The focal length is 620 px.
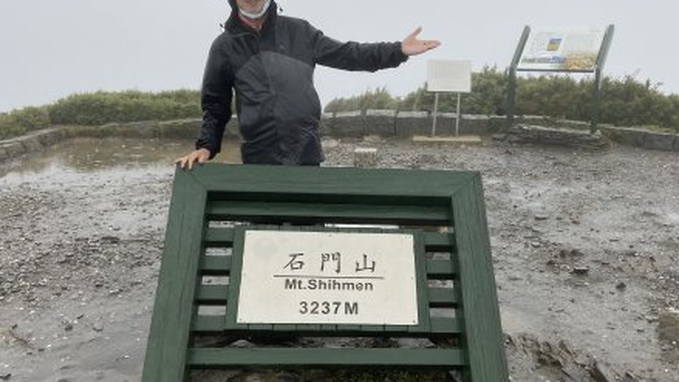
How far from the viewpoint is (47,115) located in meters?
10.4

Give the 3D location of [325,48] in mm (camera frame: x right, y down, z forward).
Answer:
(-80, -835, 3658)

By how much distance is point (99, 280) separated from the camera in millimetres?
5021

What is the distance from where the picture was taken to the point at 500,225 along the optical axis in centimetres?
630

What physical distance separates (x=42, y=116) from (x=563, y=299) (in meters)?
8.79

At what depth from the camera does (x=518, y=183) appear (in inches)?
309

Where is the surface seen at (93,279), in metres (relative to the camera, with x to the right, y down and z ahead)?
(-1.95, 0.70, 5.05)

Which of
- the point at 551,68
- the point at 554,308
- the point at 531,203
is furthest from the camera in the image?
the point at 551,68

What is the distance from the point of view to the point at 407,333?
292 centimetres

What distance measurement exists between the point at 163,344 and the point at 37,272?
2873 mm

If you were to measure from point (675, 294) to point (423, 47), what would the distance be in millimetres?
2838

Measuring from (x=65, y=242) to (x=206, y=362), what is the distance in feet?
11.7

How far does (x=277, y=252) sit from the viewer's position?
3.06 meters

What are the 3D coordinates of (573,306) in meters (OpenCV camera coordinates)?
(1.72, 0.85, 4.51)

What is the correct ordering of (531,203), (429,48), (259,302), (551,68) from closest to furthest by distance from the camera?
(259,302) → (429,48) → (531,203) → (551,68)

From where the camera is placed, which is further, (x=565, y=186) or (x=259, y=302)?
(x=565, y=186)

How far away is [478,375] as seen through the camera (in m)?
2.81

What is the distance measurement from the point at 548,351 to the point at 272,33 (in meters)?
2.55

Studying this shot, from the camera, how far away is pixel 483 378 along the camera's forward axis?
280cm

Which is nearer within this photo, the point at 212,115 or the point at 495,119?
the point at 212,115

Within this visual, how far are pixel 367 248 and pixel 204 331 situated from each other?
0.86 m

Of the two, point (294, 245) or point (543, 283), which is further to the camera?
point (543, 283)

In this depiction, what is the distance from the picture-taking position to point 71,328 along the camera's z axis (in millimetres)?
4274
